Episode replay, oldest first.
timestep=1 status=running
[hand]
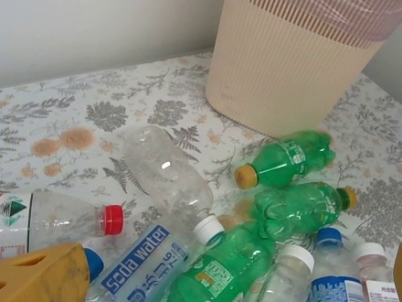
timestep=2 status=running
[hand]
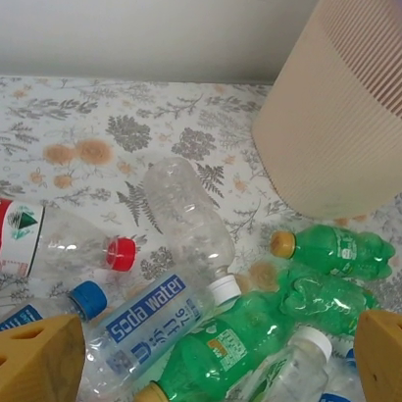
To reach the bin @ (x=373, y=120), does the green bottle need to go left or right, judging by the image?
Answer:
right
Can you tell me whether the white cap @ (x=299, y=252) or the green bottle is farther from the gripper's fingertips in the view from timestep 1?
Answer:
the green bottle
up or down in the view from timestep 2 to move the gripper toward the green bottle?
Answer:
down
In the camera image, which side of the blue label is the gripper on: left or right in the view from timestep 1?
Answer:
left
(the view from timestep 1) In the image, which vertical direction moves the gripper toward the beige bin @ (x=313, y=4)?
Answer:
up
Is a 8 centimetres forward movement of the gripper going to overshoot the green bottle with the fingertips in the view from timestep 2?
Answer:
no
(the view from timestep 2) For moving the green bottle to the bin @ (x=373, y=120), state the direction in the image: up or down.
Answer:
up
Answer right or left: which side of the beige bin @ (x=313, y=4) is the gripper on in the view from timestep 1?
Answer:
left
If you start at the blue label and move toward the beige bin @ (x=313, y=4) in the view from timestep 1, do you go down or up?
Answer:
up
